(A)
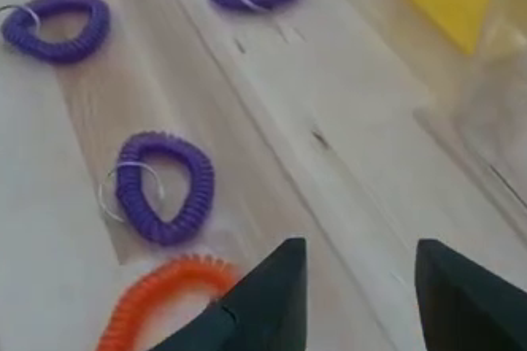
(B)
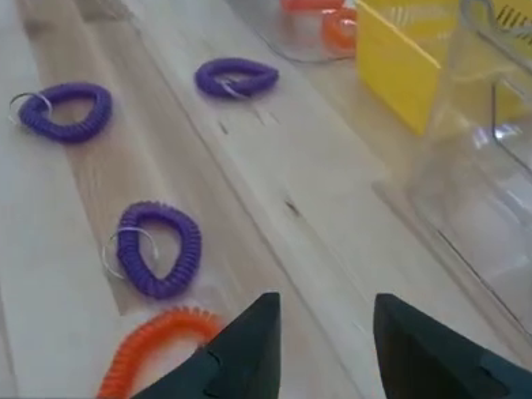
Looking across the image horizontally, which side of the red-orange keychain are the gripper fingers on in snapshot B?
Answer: Right
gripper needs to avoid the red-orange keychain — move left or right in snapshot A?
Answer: Right
